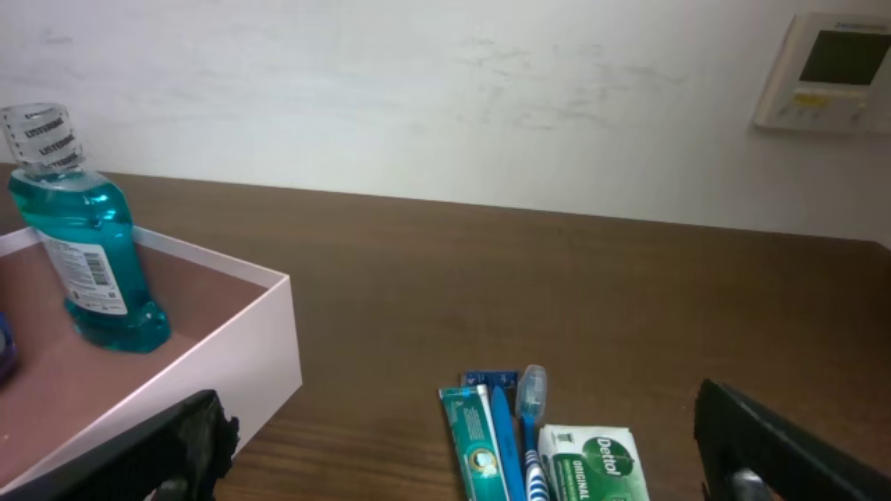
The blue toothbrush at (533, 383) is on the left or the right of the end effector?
Right.

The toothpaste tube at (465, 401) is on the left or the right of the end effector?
Right.

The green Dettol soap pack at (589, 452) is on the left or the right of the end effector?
Right.

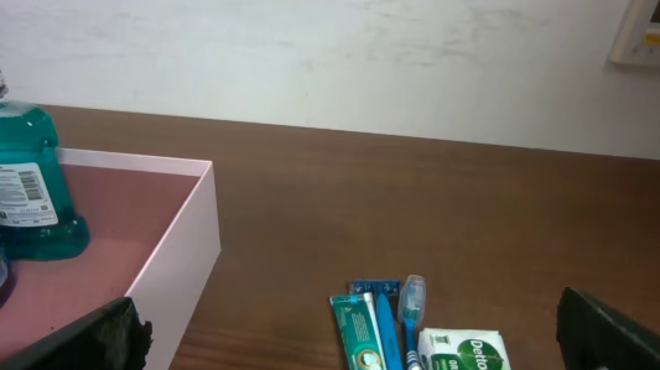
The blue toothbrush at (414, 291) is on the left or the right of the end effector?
Right.

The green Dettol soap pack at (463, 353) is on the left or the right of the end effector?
Right.

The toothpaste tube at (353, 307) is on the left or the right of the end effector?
Right.

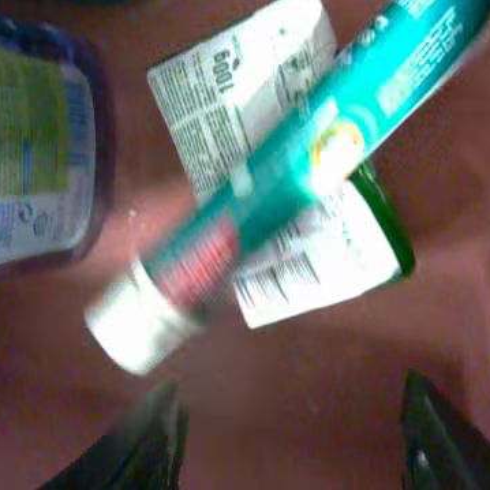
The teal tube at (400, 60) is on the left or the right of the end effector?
Right.

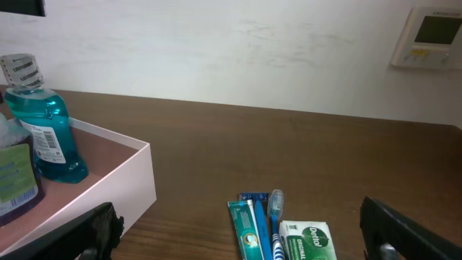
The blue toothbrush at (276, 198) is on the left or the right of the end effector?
Right.

